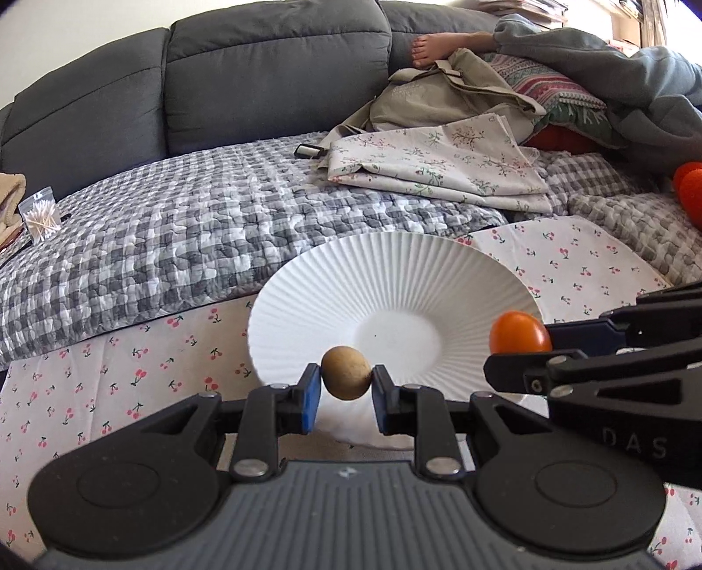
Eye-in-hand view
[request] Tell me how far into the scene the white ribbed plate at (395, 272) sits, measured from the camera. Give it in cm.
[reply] 29.8 cm.
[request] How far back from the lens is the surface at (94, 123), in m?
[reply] 0.559 m.
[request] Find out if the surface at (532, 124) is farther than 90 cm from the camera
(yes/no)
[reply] No.
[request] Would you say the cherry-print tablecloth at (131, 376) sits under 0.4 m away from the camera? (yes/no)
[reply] Yes.
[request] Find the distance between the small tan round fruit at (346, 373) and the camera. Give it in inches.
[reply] 5.7 in.
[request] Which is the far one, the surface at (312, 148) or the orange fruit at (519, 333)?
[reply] The surface at (312, 148).
